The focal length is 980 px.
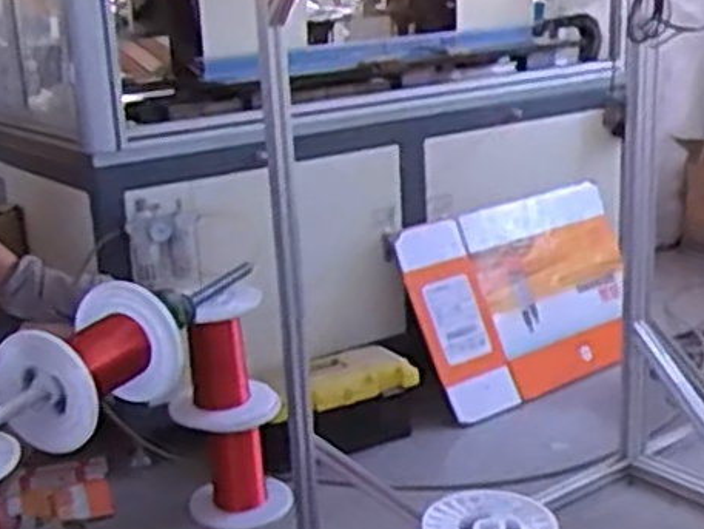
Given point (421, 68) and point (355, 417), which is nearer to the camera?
point (355, 417)

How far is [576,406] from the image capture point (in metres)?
2.219

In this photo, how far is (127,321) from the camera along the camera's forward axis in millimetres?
1612

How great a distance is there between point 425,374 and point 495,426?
19.4 centimetres

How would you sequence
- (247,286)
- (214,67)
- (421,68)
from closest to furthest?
(247,286) → (214,67) → (421,68)

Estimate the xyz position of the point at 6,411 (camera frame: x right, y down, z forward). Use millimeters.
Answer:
(-496, 210, 1371)

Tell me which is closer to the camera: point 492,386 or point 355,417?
point 355,417

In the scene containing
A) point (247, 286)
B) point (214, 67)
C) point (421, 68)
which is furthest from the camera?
point (421, 68)

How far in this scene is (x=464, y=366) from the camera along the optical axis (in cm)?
232.9

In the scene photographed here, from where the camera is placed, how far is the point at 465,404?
2.316 m

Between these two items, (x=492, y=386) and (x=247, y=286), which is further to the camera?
(x=492, y=386)

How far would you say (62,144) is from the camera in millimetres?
2582

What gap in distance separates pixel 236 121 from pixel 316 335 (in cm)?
55.5

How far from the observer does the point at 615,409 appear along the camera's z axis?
218.4cm

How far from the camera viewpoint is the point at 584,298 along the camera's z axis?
8.445ft

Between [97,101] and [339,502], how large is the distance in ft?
3.120

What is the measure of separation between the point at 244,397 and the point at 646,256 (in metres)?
0.839

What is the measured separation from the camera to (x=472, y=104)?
246.2 centimetres

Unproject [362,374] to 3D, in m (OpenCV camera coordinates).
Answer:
(0.023, 0.242, 2.165)

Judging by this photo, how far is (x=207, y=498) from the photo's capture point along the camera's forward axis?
197.6 cm

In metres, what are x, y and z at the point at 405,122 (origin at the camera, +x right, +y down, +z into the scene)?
(0.127, -0.337, 2.355)

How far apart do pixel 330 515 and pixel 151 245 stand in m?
0.636

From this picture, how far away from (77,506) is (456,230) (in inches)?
44.08
